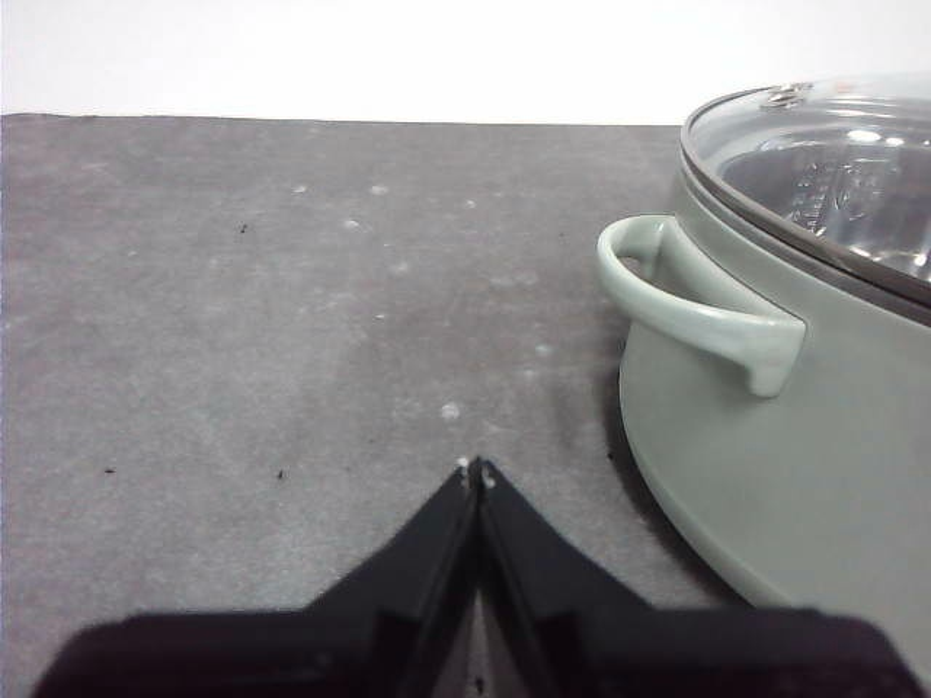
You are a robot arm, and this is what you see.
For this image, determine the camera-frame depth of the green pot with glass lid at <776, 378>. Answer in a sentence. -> The camera is 18.2 cm from the green pot with glass lid at <776, 378>.
